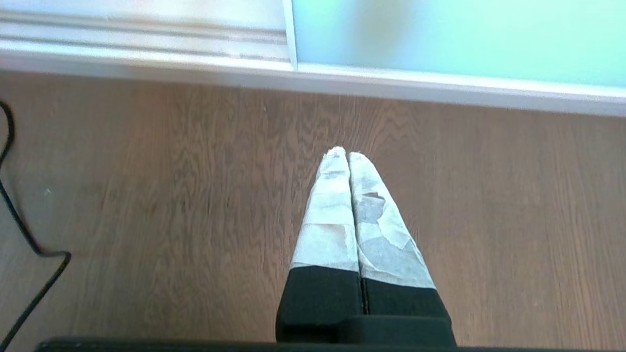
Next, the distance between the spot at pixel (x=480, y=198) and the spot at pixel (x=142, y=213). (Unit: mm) About 703 mm.
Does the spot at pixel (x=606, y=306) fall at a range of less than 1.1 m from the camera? Yes.
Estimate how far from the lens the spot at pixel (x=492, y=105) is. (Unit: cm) About 71.4 cm.
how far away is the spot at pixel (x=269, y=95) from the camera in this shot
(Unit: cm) About 72.3 cm.
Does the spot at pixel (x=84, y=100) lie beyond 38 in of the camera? No.
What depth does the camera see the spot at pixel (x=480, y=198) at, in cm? About 67.2 cm.
